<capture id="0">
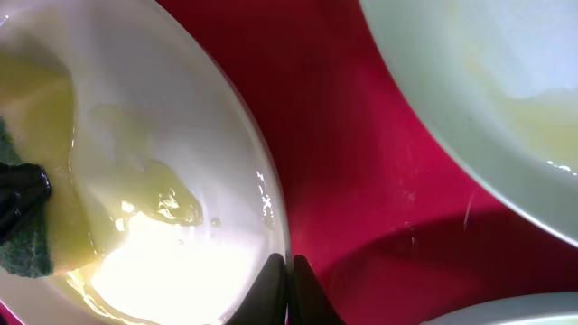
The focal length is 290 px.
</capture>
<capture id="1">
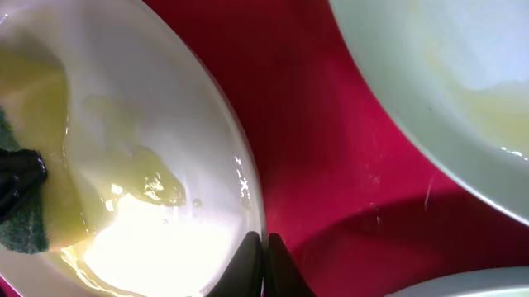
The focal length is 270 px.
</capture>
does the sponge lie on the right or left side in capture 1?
left
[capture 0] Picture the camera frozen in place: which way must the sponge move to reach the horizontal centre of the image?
right
